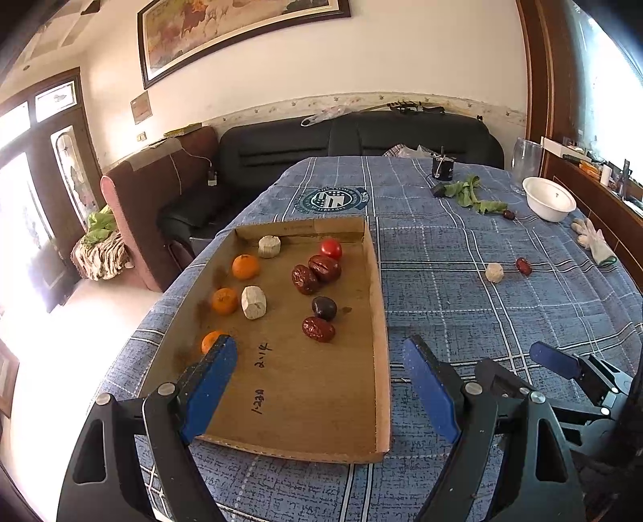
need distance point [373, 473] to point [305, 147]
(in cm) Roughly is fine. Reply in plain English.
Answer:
Measured point to point, point [373, 473] and point [305, 147] are 153 centimeters apart.
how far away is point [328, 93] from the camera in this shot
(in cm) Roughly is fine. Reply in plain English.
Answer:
The distance between the lens and point [328, 93] is 135 centimeters.
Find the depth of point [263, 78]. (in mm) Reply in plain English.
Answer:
The z-distance from the camera to point [263, 78] is 1337 millimeters.
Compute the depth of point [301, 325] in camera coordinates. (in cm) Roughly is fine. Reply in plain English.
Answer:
Point [301, 325] lies at roughly 25 centimeters from the camera.
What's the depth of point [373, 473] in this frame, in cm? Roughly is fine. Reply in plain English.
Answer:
Point [373, 473] has a depth from the camera of 13 centimeters.
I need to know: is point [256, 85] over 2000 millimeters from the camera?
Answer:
no
